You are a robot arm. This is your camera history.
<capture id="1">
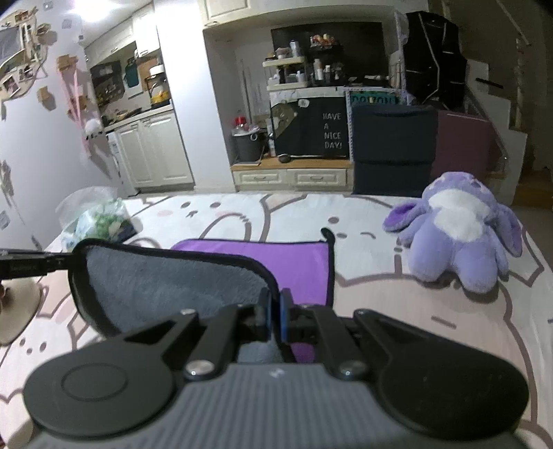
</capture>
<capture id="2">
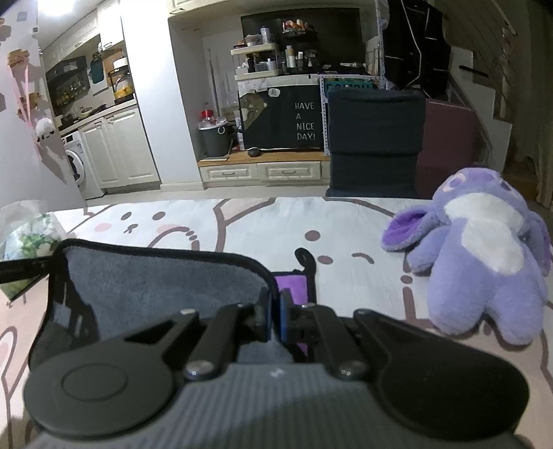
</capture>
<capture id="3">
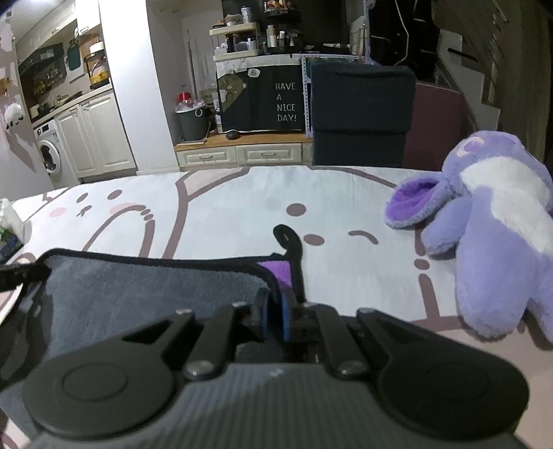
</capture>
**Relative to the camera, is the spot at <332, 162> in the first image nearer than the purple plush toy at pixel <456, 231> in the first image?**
No

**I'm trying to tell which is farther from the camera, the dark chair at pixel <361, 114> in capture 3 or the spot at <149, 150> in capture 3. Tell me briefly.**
Farther: the spot at <149, 150> in capture 3

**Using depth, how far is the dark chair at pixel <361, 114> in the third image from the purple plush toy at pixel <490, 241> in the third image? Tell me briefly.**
Roughly 0.808 meters in a straight line.

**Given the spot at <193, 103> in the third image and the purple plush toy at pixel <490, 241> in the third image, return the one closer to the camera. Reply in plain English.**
The purple plush toy at pixel <490, 241> in the third image, by the look of it.

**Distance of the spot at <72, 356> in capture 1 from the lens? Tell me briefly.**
Approximately 0.048 meters.

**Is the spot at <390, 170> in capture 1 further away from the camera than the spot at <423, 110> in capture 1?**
Yes

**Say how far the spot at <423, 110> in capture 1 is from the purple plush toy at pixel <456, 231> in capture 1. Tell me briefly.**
Around 0.838 meters, point to point.

